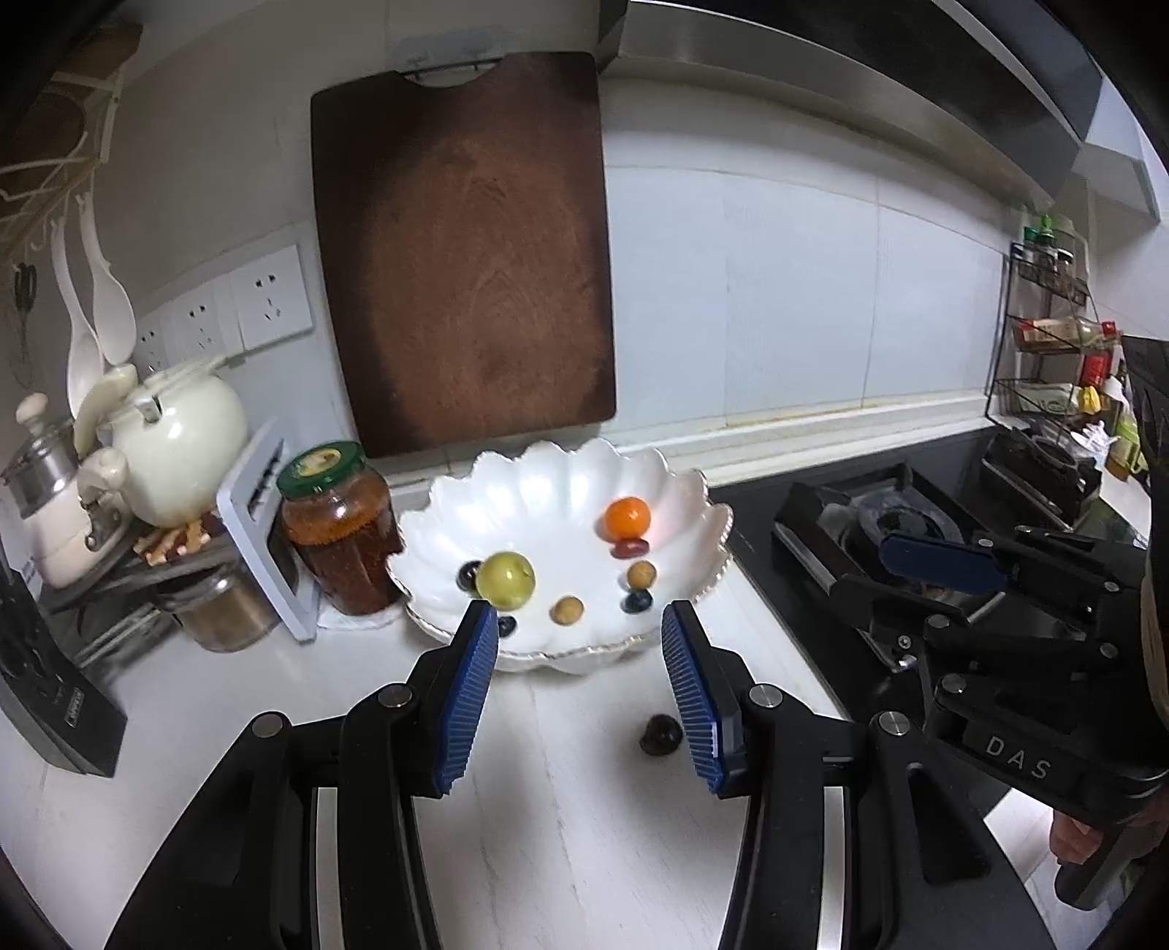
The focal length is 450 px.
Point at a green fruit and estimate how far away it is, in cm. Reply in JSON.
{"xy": [505, 579], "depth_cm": 34.5}
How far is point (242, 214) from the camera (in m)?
0.28
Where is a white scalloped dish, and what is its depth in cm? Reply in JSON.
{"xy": [541, 503], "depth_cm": 47.7}
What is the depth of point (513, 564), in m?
0.35
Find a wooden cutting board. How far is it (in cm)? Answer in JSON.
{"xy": [465, 222], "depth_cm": 33.3}
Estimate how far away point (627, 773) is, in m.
0.25
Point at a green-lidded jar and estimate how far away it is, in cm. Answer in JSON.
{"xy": [338, 522], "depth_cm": 32.0}
